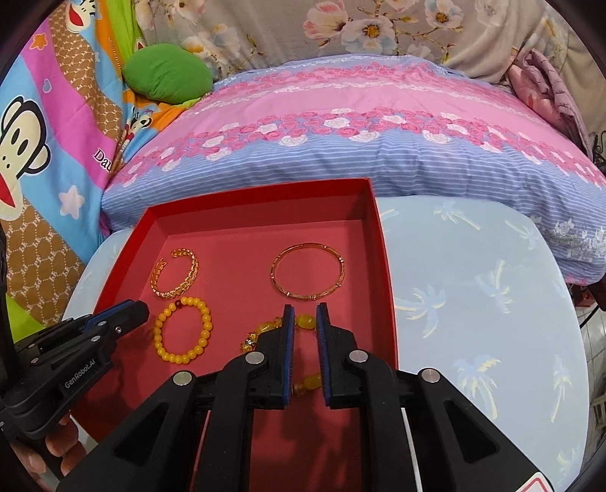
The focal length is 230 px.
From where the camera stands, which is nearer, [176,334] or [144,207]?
[176,334]

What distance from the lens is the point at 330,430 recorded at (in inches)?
4.55

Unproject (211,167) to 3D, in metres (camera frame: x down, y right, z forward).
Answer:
(-0.113, -0.120, 0.274)

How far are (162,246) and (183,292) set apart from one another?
8.5 cm

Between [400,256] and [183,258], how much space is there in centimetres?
21.4

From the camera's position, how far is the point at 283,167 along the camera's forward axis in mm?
259

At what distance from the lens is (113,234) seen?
0.998 ft

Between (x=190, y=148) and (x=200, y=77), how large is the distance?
534mm

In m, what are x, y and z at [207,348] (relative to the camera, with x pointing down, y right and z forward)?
(0.074, -0.076, 0.164)

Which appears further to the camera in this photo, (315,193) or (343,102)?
(343,102)

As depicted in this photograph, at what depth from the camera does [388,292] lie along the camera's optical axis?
0.120 metres

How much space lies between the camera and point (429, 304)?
6.12 inches

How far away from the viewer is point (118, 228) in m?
0.347

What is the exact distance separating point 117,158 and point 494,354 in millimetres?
668

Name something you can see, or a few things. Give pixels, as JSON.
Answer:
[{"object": "chunky amber bracelet", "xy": [305, 322]}]

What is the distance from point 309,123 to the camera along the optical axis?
0.307m

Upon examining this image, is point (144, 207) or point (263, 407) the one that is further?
point (144, 207)

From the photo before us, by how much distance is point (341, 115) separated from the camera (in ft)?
1.031
